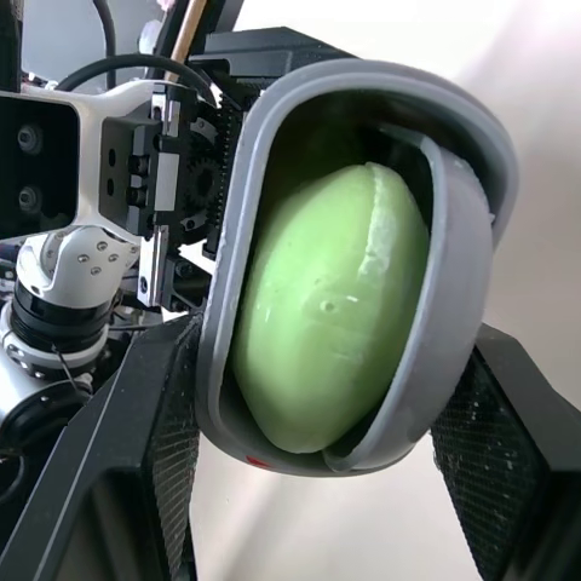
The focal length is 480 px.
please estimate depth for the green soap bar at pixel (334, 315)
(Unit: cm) 6.0 cm
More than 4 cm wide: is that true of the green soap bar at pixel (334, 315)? no
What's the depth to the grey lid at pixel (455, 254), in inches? 2.4 in
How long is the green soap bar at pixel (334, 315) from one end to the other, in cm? 4.4 cm
